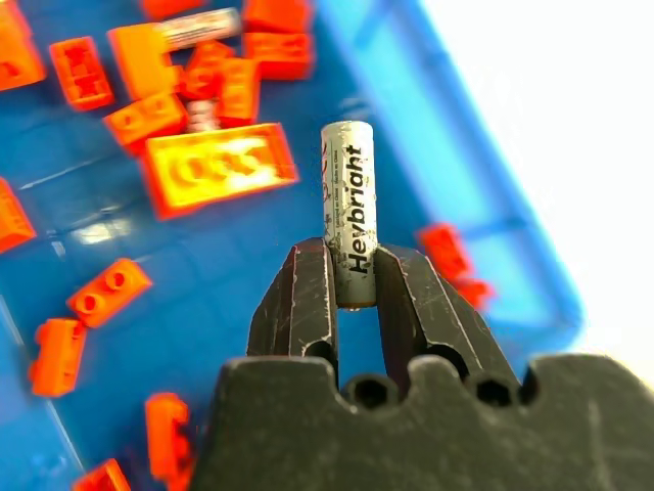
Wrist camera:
Query: Compute the depth of the batteries at (x=347, y=195) in camera coordinates. (in centimeters)
Result: 10.7 centimeters
Query: Compute the depth of the point at (x=277, y=64) in camera coordinates. (in centimeters)
Result: 20.1 centimeters
Query: Compute the depth of the point at (x=77, y=104) in camera coordinates. (in centimeters)
Result: 18.3 centimeters
Query: Compute the depth of the point at (x=380, y=270) in camera coordinates. (in centimeters)
Result: 10.0 centimeters
Query: Compute the depth of the point at (x=209, y=286) in camera coordinates. (in centimeters)
Result: 18.6 centimeters
Query: Compute the depth of the point at (x=280, y=162) in camera coordinates. (in centimeters)
Result: 19.7 centimeters
Query: 37 centimeters: is the point at (x=57, y=425) farther than that from the camera? Write 1 for yes and 0 for no.
Result: 0
Query: Report the depth value at the point at (x=196, y=127). (in centimeters)
Result: 19.2 centimeters
